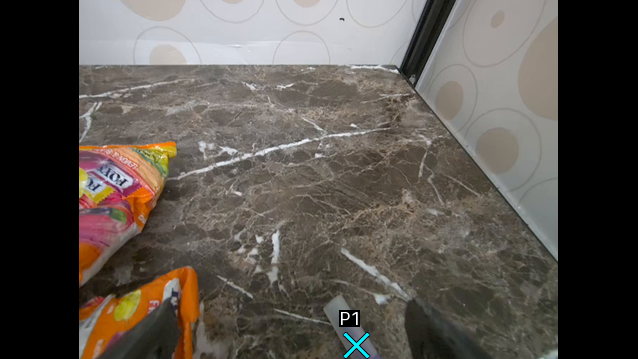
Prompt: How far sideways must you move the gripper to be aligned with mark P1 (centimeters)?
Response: 3.8 centimetres right.

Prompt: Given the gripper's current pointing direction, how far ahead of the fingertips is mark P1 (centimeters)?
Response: 2.3 centimetres.

